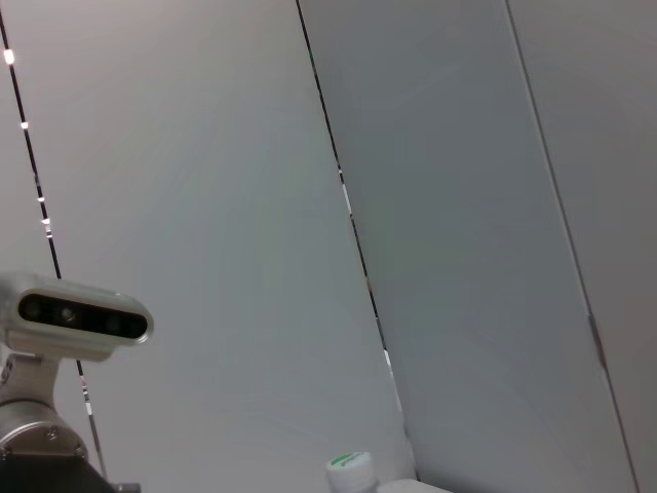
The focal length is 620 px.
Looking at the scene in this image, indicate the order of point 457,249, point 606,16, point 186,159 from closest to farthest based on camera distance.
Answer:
point 606,16
point 457,249
point 186,159

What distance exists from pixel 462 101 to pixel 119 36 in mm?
464

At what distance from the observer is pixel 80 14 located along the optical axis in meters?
0.803

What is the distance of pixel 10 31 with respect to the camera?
30.22 inches

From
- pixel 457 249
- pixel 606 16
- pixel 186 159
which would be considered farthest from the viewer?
pixel 186 159

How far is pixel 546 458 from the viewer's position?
64.7 centimetres

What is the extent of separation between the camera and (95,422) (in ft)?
2.449

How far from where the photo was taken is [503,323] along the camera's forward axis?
0.662 m

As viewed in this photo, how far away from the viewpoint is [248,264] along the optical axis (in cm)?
84.2

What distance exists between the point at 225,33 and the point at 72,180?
0.296 meters

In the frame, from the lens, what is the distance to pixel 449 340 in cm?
76.2

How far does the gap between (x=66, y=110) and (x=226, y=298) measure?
30.6cm

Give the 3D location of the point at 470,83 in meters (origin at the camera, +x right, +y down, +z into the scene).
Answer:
(0.137, -0.166, 0.632)

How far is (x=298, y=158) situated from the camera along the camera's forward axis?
894mm

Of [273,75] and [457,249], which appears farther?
[273,75]

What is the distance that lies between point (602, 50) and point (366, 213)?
1.427 feet

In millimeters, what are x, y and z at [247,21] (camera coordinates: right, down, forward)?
(-125, -324, 894)

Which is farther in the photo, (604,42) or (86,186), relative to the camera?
(86,186)

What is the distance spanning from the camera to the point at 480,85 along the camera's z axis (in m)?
0.618

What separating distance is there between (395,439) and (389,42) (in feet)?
1.783

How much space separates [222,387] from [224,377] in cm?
1.3

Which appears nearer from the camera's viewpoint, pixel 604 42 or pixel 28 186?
pixel 604 42

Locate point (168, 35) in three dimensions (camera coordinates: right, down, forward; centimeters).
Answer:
(-22.4, -28.7, 84.5)
